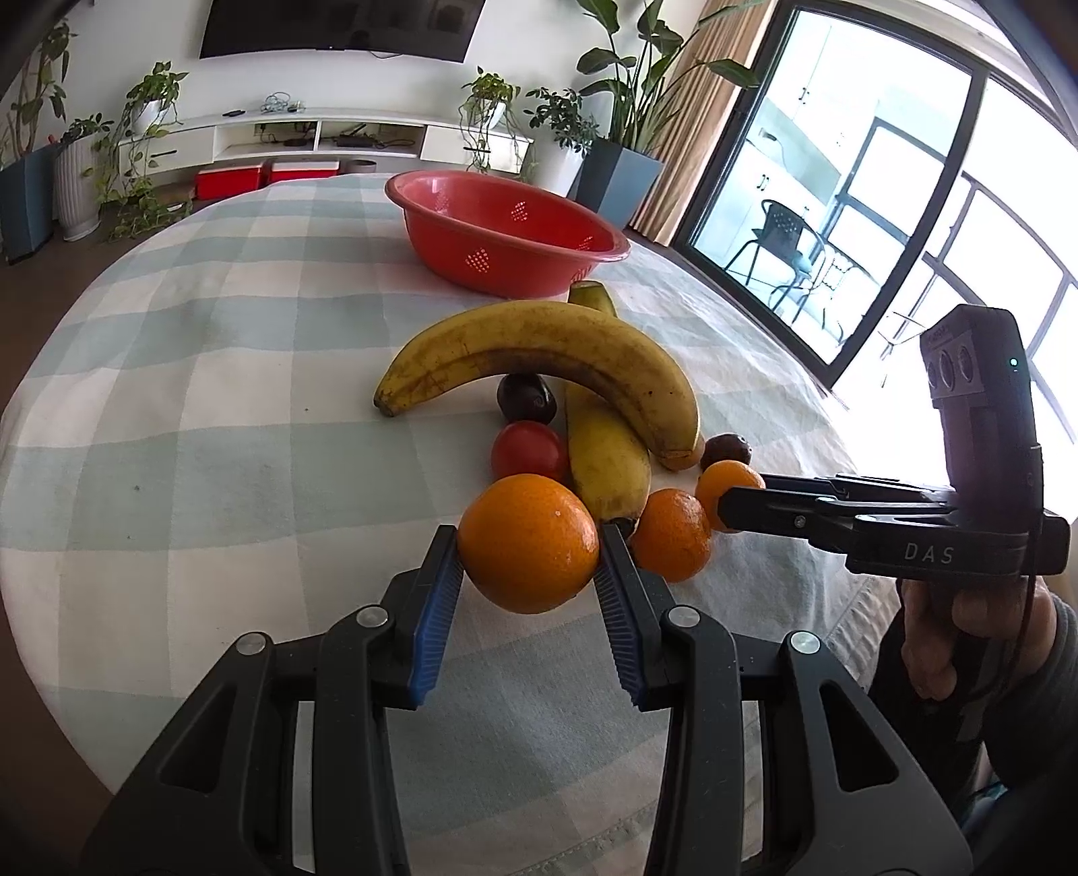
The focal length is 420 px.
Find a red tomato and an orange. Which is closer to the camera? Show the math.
Red tomato: at (525, 448), depth ≈ 16.3 cm
Orange: at (525, 540), depth ≈ 10.0 cm
Compare the depths: 10.0 < 16.3
Closer to the camera: orange
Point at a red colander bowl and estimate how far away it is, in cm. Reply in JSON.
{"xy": [496, 235], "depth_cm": 22.3}
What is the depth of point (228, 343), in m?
0.176
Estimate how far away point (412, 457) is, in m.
0.171
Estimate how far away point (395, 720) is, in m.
0.097
